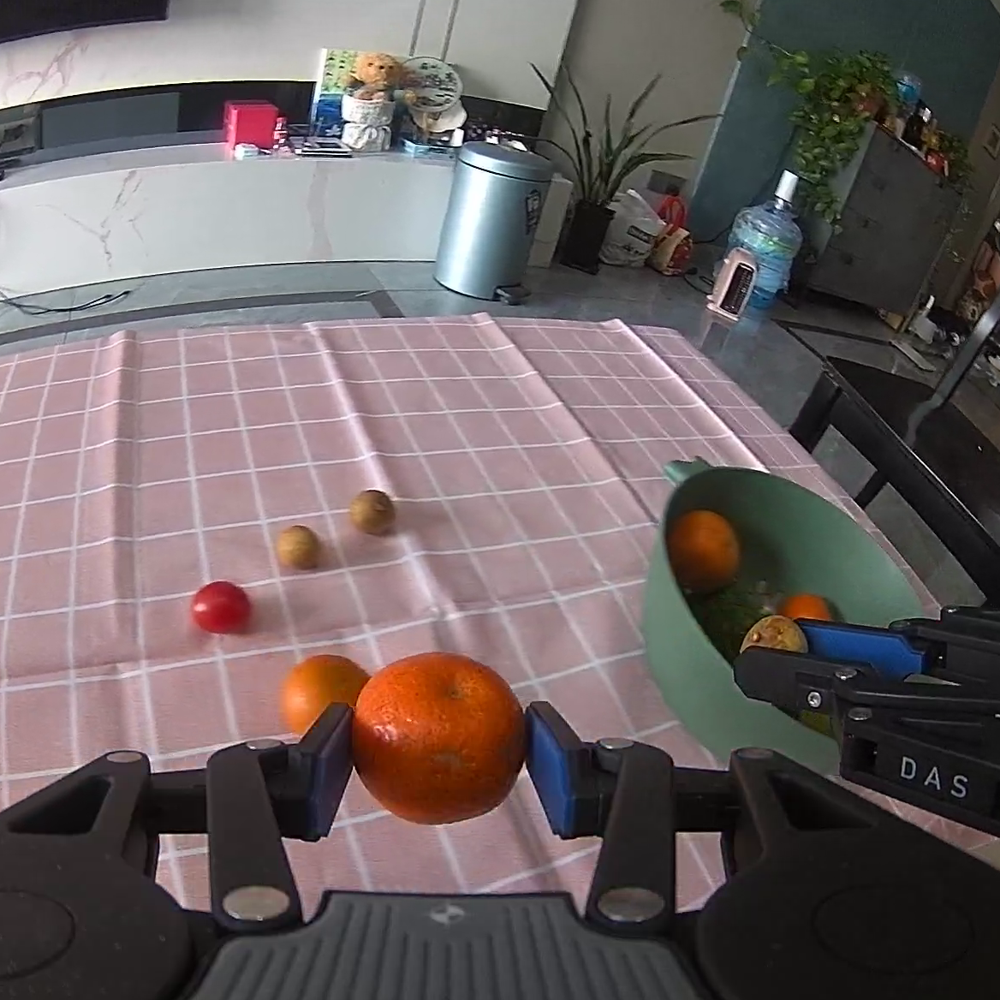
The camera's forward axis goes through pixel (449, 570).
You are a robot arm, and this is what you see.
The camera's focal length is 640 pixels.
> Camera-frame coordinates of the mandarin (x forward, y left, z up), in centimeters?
(13.1, 0.2, -3.5)
